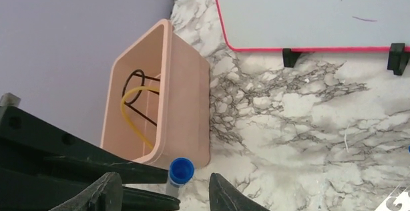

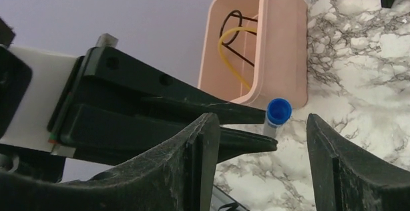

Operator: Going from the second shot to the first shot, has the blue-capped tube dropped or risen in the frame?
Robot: Dropped
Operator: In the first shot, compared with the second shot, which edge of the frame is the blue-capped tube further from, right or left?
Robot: Right
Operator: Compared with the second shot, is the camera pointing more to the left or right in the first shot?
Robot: Right
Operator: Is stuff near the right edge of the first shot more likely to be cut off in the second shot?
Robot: Yes
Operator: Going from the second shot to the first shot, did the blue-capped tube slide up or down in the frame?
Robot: Down
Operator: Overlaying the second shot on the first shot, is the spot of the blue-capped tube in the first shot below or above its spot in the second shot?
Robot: Below
